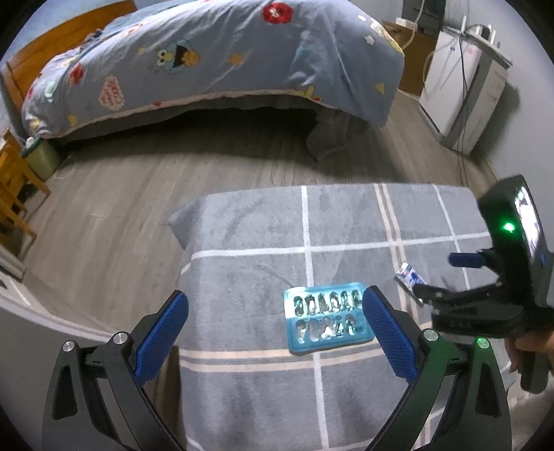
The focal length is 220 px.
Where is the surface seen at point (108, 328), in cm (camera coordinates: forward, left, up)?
(38.2, 42.9, -26.0)

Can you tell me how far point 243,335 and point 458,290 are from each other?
296mm

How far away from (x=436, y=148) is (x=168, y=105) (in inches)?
44.22

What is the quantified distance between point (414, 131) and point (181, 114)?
1.113 metres

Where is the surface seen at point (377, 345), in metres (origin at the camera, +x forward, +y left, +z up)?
(0.195, -0.112, -0.132)

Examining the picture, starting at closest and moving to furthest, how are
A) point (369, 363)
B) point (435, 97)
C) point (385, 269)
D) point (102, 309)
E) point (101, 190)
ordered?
1. point (369, 363)
2. point (385, 269)
3. point (102, 309)
4. point (101, 190)
5. point (435, 97)

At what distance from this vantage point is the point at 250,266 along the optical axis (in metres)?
0.246

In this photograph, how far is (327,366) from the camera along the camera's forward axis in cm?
18.6

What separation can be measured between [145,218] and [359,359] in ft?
2.056

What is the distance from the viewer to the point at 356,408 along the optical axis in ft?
0.512

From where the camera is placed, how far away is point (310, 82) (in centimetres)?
46.3

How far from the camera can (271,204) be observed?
0.291 meters

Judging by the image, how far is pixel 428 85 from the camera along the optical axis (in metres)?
0.790

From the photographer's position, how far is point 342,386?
0.567ft

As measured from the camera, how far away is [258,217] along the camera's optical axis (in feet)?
0.920

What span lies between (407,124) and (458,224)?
84.1 cm

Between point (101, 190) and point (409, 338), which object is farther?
point (101, 190)

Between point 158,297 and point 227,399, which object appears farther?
point 158,297

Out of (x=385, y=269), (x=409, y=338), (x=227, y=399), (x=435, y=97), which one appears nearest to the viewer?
(x=409, y=338)

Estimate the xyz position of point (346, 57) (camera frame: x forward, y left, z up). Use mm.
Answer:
(403, -173, 422)

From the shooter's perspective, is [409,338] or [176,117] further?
[176,117]

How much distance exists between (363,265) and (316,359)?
0.407 feet

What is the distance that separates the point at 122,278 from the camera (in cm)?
45.9
